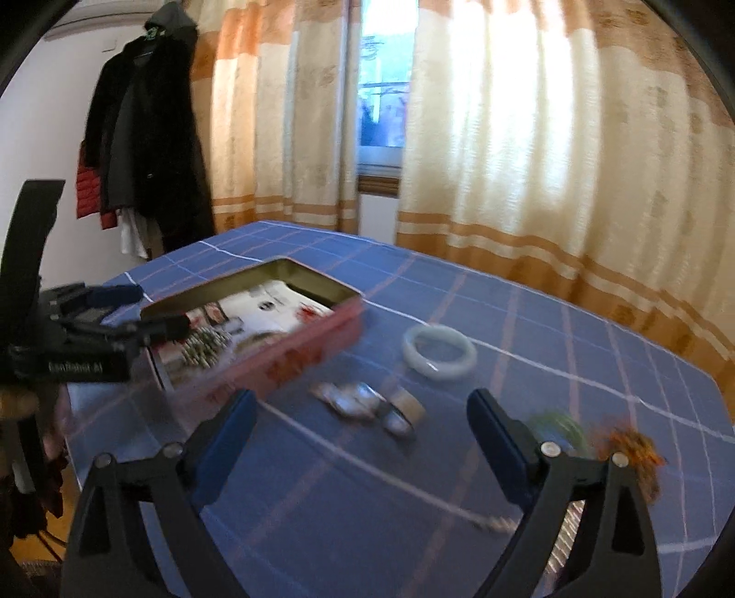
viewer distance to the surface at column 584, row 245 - 54.4 centimeters
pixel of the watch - column 356, row 400
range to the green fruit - no green fruit visible
